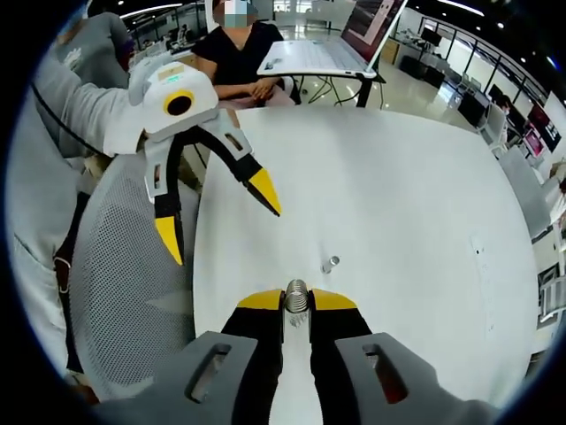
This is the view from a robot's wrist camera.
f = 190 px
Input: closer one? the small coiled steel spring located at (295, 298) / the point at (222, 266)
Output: the small coiled steel spring located at (295, 298)
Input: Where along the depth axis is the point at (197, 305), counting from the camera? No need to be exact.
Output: around 9 inches
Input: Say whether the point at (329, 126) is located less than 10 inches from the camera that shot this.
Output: no
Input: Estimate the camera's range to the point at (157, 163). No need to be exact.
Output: around 6 inches
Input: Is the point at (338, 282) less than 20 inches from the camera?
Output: yes
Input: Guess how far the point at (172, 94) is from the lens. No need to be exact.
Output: around 4 inches
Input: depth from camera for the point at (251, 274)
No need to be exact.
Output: around 10 inches
